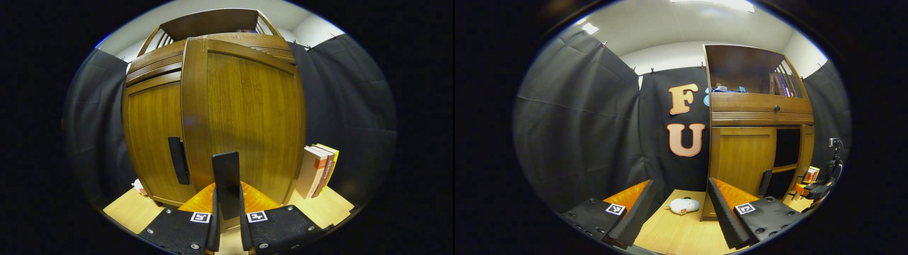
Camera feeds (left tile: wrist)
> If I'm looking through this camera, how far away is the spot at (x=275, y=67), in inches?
approximately 7.4 in
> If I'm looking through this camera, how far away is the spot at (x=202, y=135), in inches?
approximately 5.7 in
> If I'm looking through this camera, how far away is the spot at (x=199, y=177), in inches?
approximately 5.7 in
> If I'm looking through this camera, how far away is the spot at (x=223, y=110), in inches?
approximately 6.4 in
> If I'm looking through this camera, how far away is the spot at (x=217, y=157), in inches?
approximately 4.9 in
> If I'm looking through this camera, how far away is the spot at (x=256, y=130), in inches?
approximately 7.4 in
